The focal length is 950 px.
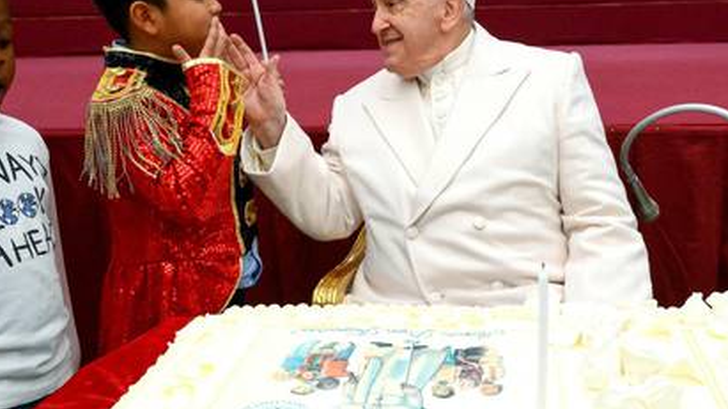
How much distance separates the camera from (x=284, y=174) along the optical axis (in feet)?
5.97

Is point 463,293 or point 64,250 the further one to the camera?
point 64,250

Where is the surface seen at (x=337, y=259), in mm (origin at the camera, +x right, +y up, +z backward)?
(-68, -142, -2464)

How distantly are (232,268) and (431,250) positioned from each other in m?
0.38

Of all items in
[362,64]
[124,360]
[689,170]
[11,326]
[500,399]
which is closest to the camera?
[500,399]

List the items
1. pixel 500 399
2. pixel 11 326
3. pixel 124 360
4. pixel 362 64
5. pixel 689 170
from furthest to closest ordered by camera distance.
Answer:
pixel 362 64 > pixel 689 170 > pixel 11 326 > pixel 124 360 > pixel 500 399

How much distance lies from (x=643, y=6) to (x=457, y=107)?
5.25ft

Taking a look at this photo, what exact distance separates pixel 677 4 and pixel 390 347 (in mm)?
2350

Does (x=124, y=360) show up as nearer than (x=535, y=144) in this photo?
Yes

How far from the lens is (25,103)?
2651 millimetres

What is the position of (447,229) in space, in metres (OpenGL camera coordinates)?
(0.16, -0.05, -1.83)

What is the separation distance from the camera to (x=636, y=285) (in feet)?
5.80

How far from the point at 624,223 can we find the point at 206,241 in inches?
31.5

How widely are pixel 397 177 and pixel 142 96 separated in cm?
50

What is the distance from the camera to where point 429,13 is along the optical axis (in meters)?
1.84

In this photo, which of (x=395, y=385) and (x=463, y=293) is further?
(x=463, y=293)

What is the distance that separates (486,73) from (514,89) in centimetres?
7

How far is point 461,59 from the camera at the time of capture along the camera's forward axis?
1912mm

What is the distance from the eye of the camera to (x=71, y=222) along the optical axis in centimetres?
245

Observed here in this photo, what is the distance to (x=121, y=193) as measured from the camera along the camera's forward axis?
6.02ft

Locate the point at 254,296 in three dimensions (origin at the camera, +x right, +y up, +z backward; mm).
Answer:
(-287, -242, -2504)

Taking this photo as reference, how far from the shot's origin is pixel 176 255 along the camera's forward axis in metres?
1.85

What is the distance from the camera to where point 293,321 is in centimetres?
138
